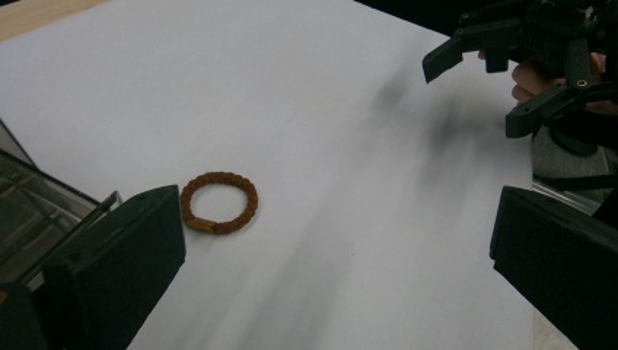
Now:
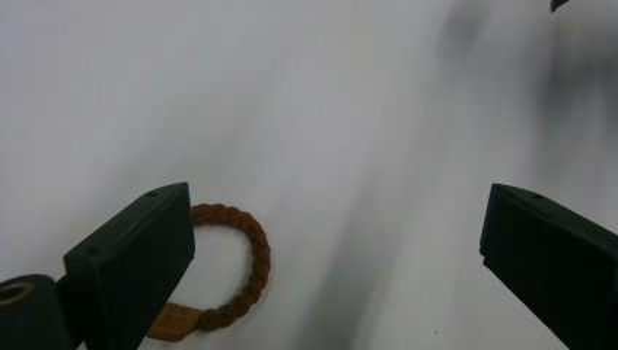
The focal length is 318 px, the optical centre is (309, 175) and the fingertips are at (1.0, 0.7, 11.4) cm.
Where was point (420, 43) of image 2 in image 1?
[362, 100]
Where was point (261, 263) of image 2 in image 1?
[252, 202]
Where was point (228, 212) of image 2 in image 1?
[235, 177]
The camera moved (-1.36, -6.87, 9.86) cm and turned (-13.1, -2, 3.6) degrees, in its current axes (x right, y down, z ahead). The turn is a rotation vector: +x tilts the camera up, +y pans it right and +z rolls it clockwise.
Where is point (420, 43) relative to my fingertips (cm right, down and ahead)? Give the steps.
Same point in image 1: (362, 100)
Lens distortion: small
With the camera's turn undone = (362, 100) rotated by (13.1, 2, -3.6) degrees = (371, 13)
Disparity in x = 371 - 420 = -49 px
Pixels from centre = 371 - 309 = 62 px
Depth = (focal length × move right - pixels from centre × move ahead) / disparity = (318 × (-1.36) - 62 × 9.86) / (-49) = (-432.48 - 611.32) / (-49) = -1043.8 / (-49) = 21.3 cm
Right of the camera = (x - centre x) × depth / focal length = (420 - 309) × 21.3 / 318 = 7.4 cm
Down from the camera = (y - centre y) × depth / focal length = (43 - 175) × 21.3 / 318 = -8.8 cm
Offset = (right, down, depth) - fingertips = (7.4, -8.8, 21.3) - (1.0, 0.7, 11.4) = (6.4, -9.5, 9.9) cm
Would the fingertips close on that exact spot? no
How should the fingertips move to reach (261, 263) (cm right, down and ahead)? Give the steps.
Same point in image 1: (252, 202)
Lens distortion: small
With the camera's turn undone = (252, 202) rotated by (13.1, 2, -3.6) degrees = (263, 132)
Disparity in y = 132 - 263 = -131 px
Pixels from centre = 132 - 175 = -43 px
Depth = (focal length × move down - pixels from centre × move ahead) / disparity = (318 × (-6.87) - (-43) × 9.86) / (-131) = (-2184.66 - (-423.98)) / (-131) = -1760.68 / (-131) = 13.4 cm
Right of the camera = (x - centre x) × depth / focal length = (261 - 309) × 13.4 / 318 = -2.0 cm
Down from the camera = (y - centre y) × depth / focal length = (263 - 175) × 13.4 / 318 = 3.7 cm
Offset = (right, down, depth) - fingertips = (-2.0, 3.7, 13.4) - (1.0, 0.7, 11.4) = (-3.0, 3.0, 2.0) cm
Would the fingertips close on that exact spot? no
